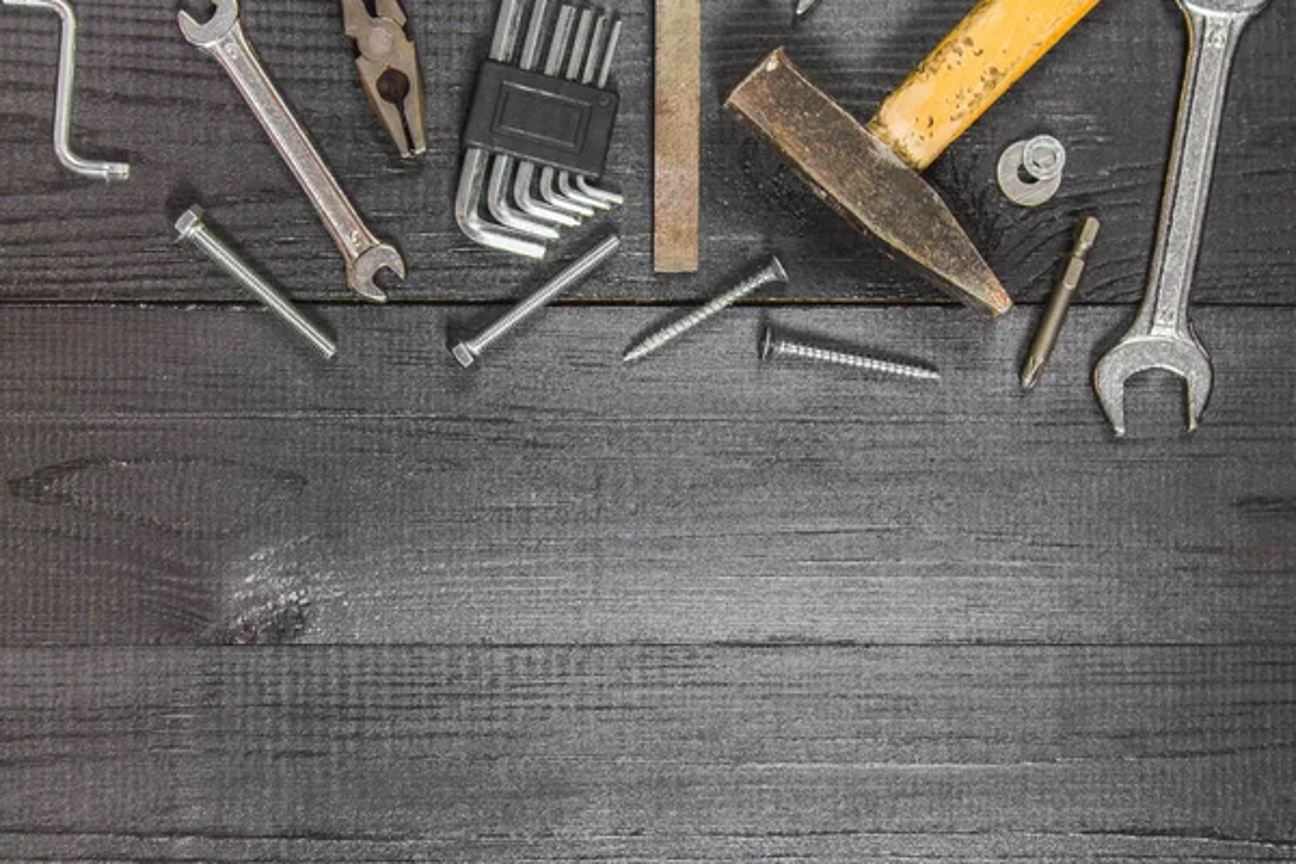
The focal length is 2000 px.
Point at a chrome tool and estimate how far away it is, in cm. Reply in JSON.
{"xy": [1059, 305], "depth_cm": 66.4}
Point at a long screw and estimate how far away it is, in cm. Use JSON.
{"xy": [839, 357], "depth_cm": 66.4}
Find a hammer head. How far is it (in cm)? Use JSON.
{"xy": [865, 180], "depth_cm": 63.9}
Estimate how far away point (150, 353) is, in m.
0.670
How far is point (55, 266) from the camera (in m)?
0.669
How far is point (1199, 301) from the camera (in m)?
0.675
